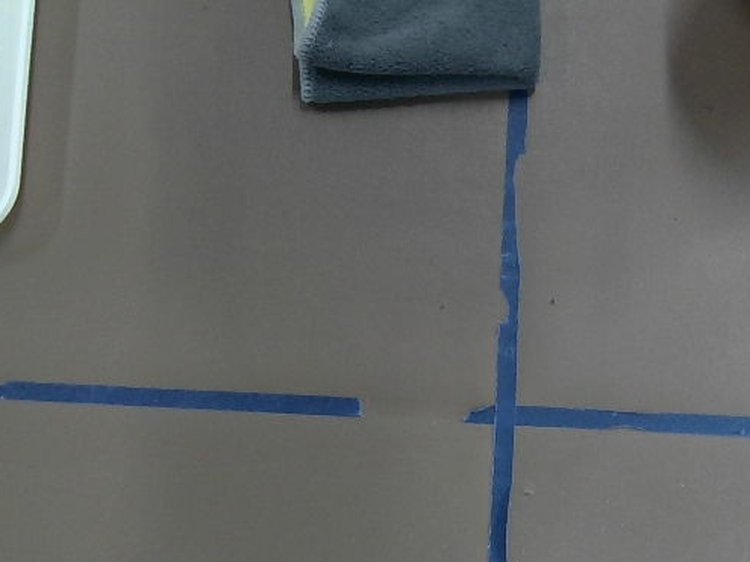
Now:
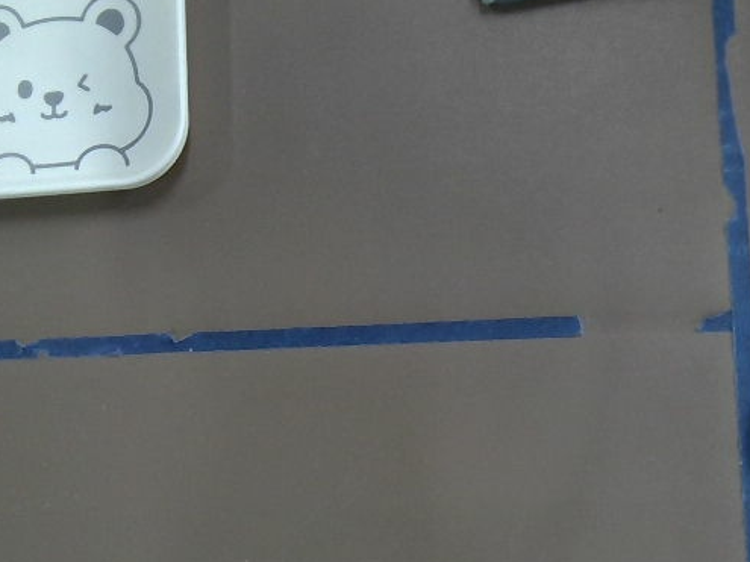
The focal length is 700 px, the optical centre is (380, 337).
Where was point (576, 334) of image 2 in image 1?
[355, 414]
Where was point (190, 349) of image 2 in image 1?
[1, 396]
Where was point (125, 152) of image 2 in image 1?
out of view
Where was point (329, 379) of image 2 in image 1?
[127, 436]
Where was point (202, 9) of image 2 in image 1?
[47, 78]
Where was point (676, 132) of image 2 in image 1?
[462, 238]
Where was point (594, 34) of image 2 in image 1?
[399, 140]
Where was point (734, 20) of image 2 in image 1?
[524, 140]
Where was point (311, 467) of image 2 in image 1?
[102, 517]
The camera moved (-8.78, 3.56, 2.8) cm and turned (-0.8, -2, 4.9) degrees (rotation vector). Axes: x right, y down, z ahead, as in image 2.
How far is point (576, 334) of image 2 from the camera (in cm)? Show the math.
Same point in image 1: (355, 414)
Lens distortion: small
With the camera's turn undone = (355, 414) rotated by (0.8, 2, -4.9) degrees = (386, 405)
Shift in x = 386 - 576 = -190 px
Pixels from centre = 386 - 380 = 6 px
Depth = (focal length × move right - pixels from centre × move ahead) / shift = (700 × (-8.78) - 6 × 2.8) / (-190) = (-6146 - 16.8) / (-190) = -6162.8 / (-190) = 32.4 cm
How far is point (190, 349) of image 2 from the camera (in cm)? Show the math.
Same point in image 1: (1, 396)
Lens distortion: small
With the camera's turn undone = (1, 396) rotated by (0.8, 2, -4.9) degrees = (38, 416)
Shift in x = 38 - 190 = -152 px
Pixels from centre = 38 - 380 = -342 px
Depth = (focal length × move right - pixels from centre × move ahead) / shift = (700 × (-8.78) - (-342) × 2.8) / (-152) = (-6146 - (-957.6)) / (-152) = -5188.4 / (-152) = 34.1 cm
